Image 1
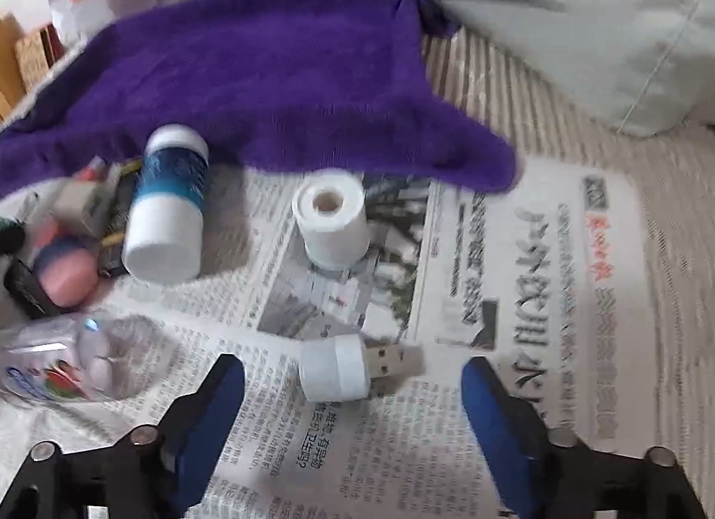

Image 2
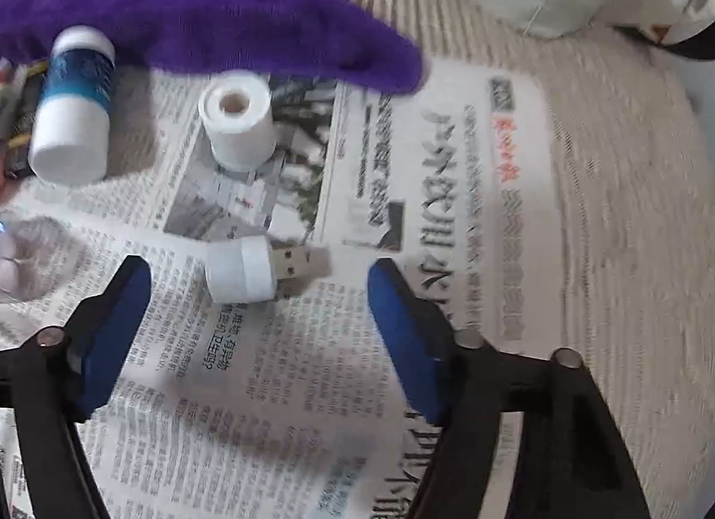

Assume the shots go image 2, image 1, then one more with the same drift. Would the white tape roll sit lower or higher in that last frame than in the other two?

lower

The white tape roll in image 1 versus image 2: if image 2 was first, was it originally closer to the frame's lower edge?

no

